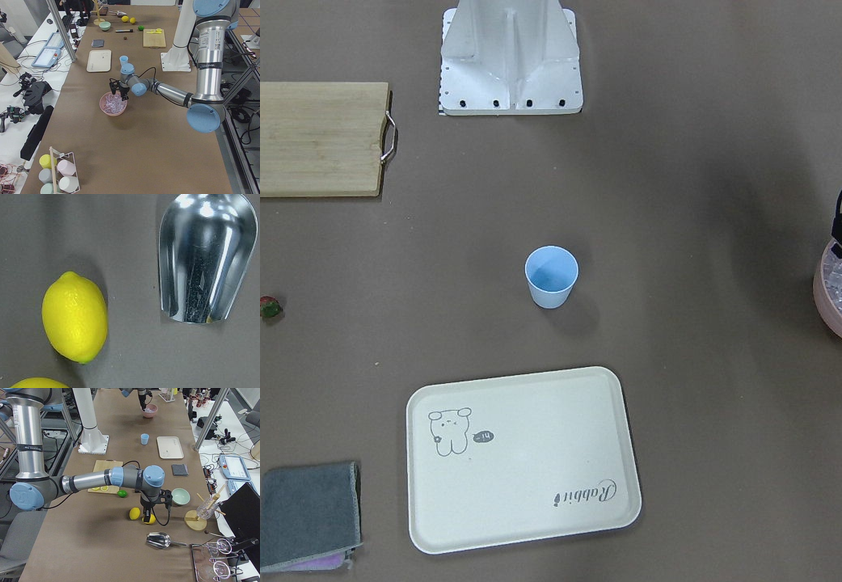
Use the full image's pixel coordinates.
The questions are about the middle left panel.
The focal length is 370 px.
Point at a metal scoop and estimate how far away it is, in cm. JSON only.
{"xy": [207, 251], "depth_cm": 37.7}
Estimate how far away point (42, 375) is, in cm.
41.0
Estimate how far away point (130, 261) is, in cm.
40.7
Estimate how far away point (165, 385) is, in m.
0.412
